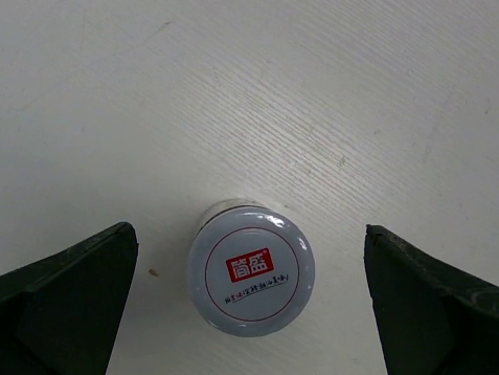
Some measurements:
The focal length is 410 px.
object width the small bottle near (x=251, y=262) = 60 mm
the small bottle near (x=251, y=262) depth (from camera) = 191 mm
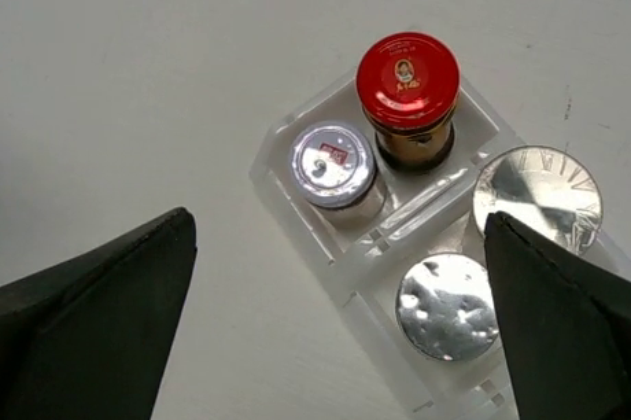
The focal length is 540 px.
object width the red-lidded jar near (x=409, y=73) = 59 mm
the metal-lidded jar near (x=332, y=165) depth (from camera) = 375 mm
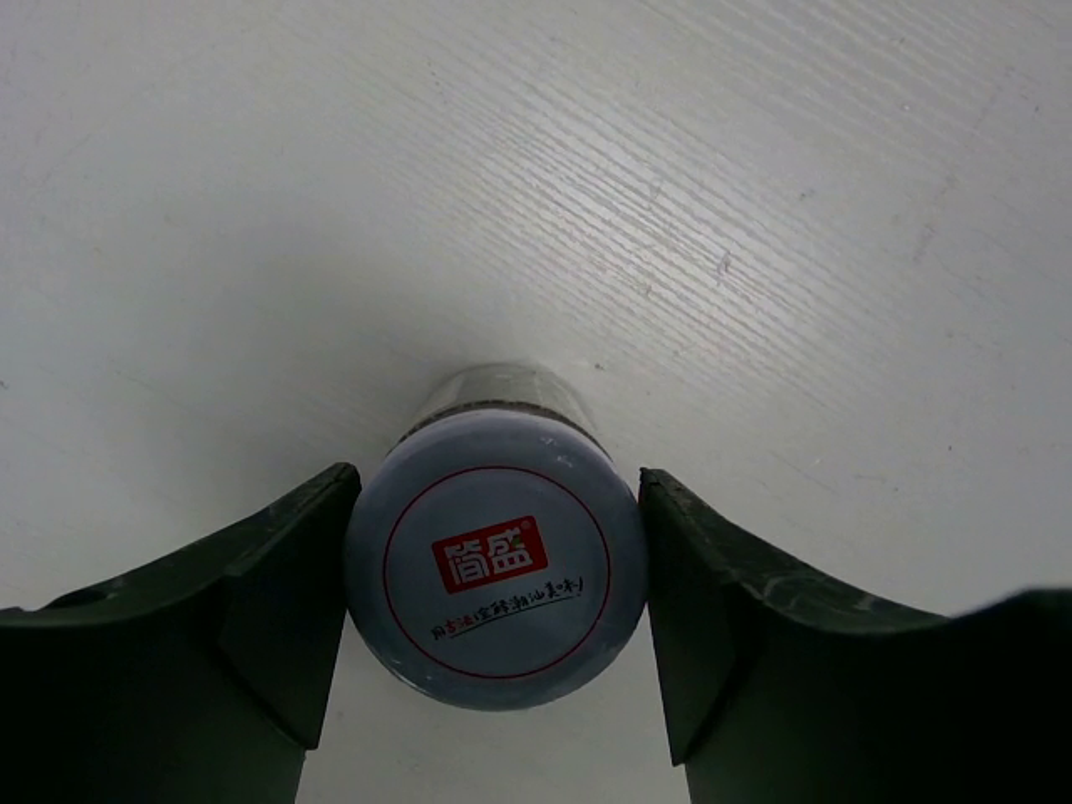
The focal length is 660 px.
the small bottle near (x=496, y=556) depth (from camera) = 122 mm
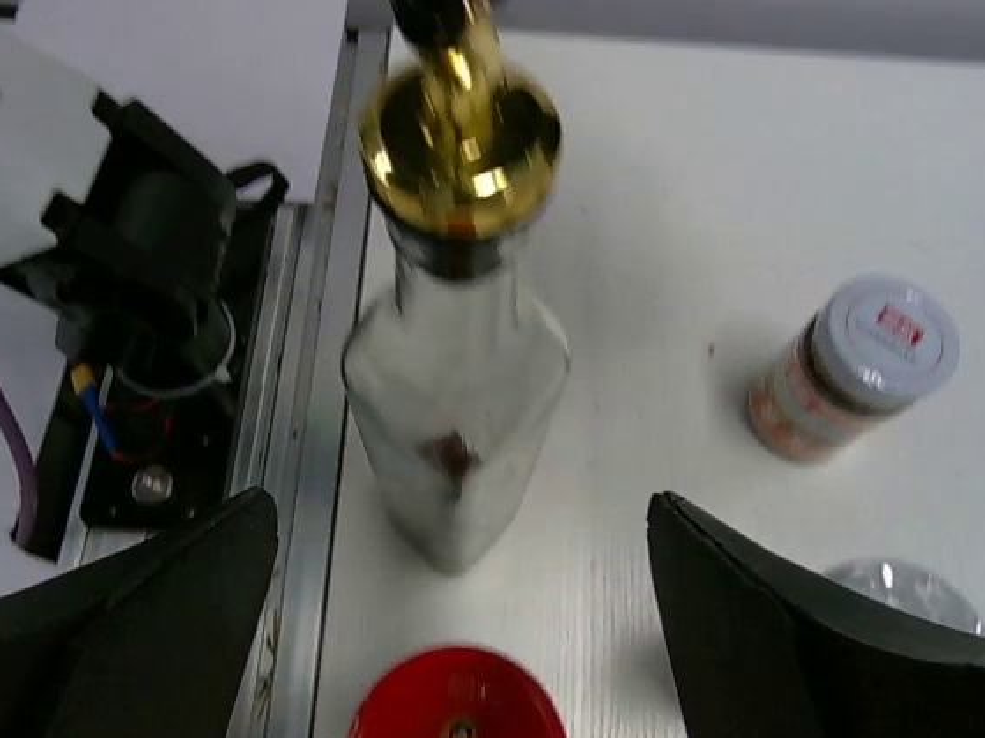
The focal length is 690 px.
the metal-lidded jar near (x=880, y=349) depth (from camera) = 302 mm
